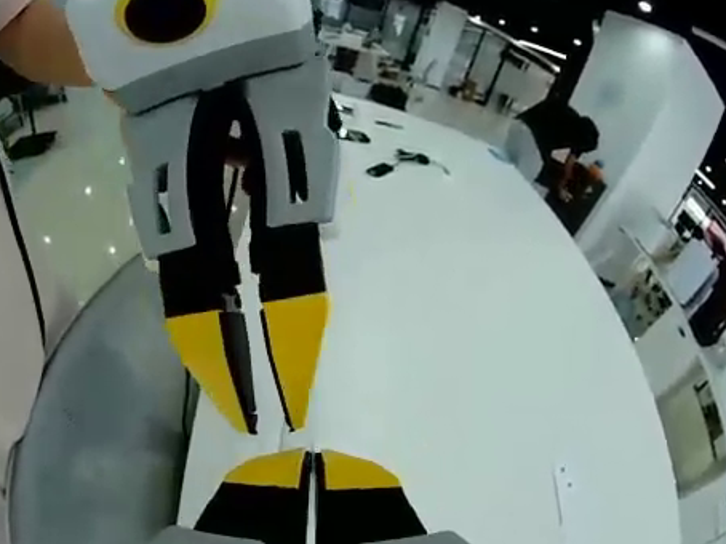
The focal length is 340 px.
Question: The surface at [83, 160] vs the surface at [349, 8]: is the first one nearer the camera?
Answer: yes

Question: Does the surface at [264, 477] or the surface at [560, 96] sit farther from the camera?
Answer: the surface at [560, 96]

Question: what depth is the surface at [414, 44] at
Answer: 5.15 meters

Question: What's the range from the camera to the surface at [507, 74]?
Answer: 5.10 meters

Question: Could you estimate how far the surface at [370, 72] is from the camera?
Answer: 4.65 meters

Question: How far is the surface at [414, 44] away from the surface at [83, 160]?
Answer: 5.63 meters

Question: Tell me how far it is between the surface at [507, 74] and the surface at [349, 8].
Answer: 3.07 meters

